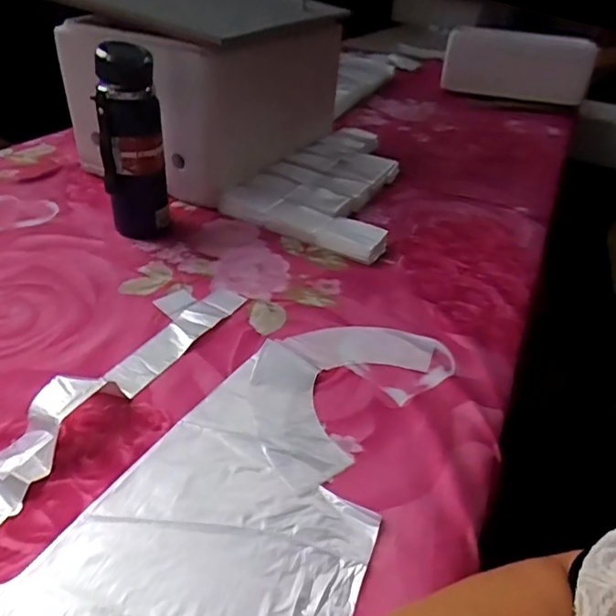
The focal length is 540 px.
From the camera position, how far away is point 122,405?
50.7 cm

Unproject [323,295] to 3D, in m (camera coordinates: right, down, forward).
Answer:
(0.019, -0.015, 0.667)

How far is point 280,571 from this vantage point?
0.392 metres

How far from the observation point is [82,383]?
1.579 feet

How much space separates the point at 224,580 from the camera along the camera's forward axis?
1.259ft

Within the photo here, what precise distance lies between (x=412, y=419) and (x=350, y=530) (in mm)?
138

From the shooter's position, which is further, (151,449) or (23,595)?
(151,449)

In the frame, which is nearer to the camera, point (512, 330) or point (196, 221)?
point (512, 330)

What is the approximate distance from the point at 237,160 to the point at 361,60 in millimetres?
487

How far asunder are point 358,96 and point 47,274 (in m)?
0.796

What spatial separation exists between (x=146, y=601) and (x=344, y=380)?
27.2cm

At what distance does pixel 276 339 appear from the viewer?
0.604 m

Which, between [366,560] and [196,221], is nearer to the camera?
[366,560]

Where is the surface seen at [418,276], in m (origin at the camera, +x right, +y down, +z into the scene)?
(0.146, -0.042, 0.717)

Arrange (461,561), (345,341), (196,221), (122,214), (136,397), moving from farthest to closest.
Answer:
1. (196,221)
2. (122,214)
3. (345,341)
4. (136,397)
5. (461,561)

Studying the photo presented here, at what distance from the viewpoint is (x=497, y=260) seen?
76.2 centimetres

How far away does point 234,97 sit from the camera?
2.393ft

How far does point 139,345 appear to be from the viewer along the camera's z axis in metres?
0.579

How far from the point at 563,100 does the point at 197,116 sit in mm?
895

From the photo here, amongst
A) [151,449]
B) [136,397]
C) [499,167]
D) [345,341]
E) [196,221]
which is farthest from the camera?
[499,167]

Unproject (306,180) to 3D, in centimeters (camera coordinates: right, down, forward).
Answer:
(-0.2, -19.8, 83.7)

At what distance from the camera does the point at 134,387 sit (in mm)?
527

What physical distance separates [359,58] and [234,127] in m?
0.487
